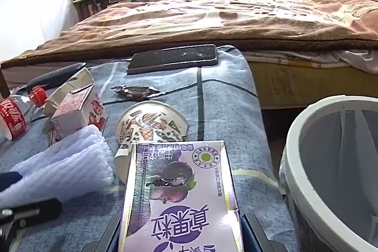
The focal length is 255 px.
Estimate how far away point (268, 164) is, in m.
0.22
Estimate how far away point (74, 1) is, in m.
2.08
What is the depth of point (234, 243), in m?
0.10
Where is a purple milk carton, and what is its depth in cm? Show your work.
Location: (181, 206)
Opposite edges: (121, 218), (238, 213)
Size in the image = √((238 - 121)² + (218 - 213)²) = 117 px
Physical size ≈ 5.0 cm
Depth = focal length · physical size / size in the image = 255 · 5.0 / 117 = 10.9 cm
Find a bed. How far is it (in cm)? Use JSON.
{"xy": [249, 17], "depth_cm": 89.9}
